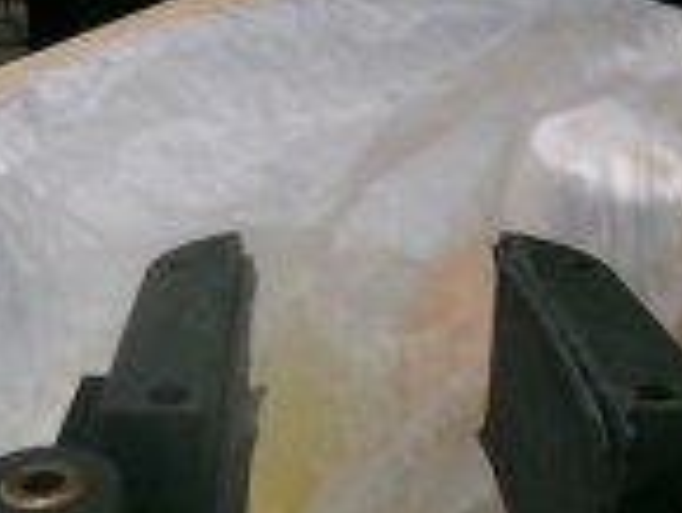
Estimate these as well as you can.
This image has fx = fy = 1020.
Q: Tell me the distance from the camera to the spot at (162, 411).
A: 73mm from the camera.
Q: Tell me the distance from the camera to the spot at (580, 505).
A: 82mm from the camera.
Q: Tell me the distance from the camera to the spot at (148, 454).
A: 73mm from the camera.
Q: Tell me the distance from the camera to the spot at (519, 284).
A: 98mm from the camera.
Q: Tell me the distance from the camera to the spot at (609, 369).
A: 82mm from the camera.
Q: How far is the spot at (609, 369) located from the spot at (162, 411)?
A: approx 35mm
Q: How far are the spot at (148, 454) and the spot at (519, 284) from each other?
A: Somewhere around 41mm.
